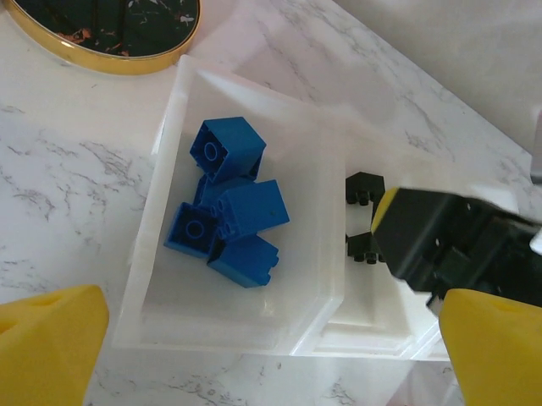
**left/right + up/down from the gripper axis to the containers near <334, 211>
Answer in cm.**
4.3 centimeters right, then 4.9 centimeters down

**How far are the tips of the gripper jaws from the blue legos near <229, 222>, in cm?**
12.6 centimeters

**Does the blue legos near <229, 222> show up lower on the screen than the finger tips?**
no

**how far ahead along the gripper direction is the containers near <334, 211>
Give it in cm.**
13.3 centimeters

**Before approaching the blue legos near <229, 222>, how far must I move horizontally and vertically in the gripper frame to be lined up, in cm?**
2.9 centimeters left, then 4.6 centimeters down

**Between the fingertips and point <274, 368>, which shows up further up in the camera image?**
the fingertips

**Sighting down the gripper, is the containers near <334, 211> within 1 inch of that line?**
no

